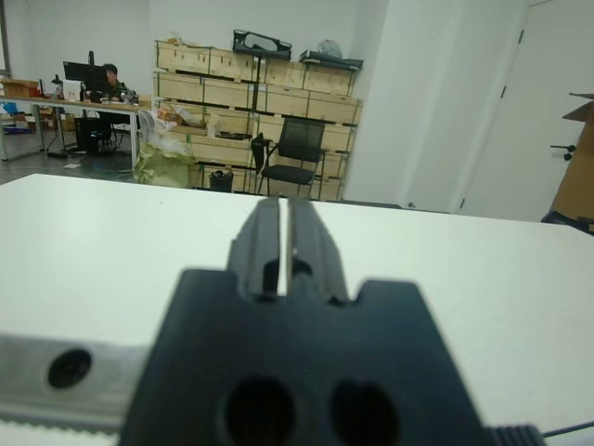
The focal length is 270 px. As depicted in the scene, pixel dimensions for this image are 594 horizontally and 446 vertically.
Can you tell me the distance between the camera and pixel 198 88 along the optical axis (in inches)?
115.90

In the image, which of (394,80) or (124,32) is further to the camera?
(124,32)

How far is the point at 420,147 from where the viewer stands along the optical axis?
2.887 m

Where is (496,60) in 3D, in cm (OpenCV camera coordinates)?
(199.2, -151.0, 248.2)

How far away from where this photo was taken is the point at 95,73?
3.609 meters

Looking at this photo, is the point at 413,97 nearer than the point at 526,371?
No

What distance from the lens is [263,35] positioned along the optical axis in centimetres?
287.1

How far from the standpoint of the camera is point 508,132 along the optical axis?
2403 mm

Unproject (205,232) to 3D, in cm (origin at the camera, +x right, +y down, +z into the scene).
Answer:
(-12.0, 1.4, 43.7)

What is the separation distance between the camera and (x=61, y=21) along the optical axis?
386.0 cm

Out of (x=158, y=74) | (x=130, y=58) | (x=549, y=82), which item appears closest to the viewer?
(x=549, y=82)

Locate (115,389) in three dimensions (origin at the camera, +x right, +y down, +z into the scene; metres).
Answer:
(-0.032, 0.032, 0.053)

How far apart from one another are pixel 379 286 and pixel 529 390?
287mm

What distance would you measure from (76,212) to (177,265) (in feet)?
0.782

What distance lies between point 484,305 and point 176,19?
3.801m

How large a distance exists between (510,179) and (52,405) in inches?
121.49

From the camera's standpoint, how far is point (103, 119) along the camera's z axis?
389.1cm

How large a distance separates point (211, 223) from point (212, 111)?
2.885 m

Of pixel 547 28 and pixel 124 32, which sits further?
pixel 124 32

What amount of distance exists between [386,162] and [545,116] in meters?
1.295

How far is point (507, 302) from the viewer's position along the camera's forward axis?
0.358 meters

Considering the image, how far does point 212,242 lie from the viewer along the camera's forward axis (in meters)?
0.407

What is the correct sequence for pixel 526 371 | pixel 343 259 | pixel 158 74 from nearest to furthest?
pixel 526 371, pixel 343 259, pixel 158 74
